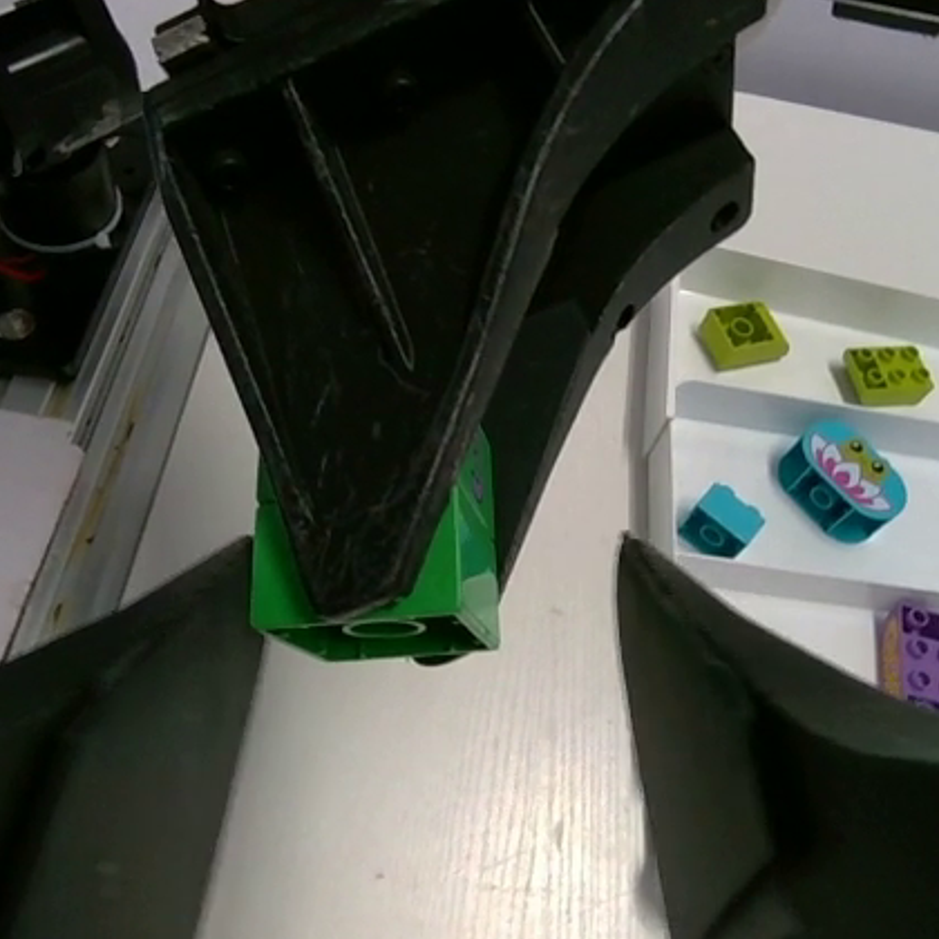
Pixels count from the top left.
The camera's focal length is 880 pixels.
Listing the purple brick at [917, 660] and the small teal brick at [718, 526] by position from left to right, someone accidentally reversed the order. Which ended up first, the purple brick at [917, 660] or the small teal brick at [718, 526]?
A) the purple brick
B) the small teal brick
A

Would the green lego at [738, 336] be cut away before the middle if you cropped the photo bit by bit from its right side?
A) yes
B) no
A

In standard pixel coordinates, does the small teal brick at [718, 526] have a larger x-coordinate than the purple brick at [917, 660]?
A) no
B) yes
A

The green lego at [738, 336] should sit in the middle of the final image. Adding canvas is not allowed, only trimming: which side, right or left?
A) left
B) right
A

